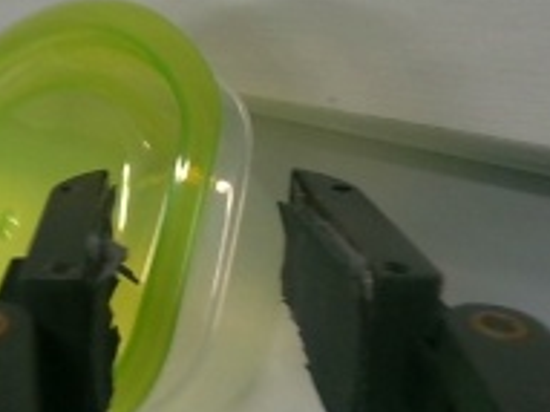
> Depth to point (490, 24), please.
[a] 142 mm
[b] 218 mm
[a] 142 mm
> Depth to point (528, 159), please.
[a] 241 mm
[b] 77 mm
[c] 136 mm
[c] 136 mm
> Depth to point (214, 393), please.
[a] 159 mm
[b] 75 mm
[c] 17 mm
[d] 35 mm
[a] 159 mm
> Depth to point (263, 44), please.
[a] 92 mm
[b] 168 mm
[b] 168 mm
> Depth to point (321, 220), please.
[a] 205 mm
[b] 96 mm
[b] 96 mm
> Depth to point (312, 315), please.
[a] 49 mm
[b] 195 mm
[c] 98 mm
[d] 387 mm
[c] 98 mm
